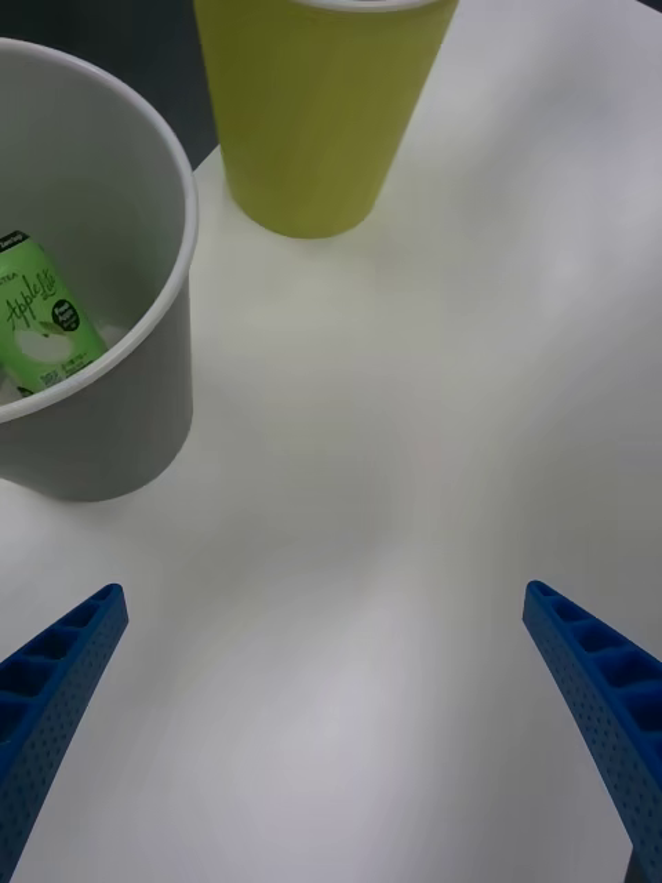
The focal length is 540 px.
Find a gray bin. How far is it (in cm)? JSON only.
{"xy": [97, 402], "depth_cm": 24.2}
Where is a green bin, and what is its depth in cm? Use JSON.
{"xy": [324, 112], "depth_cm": 38.5}
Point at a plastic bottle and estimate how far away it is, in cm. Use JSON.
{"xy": [42, 324], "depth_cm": 32.4}
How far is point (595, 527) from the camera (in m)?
0.464
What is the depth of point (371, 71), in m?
0.358
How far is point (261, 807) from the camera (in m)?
0.367
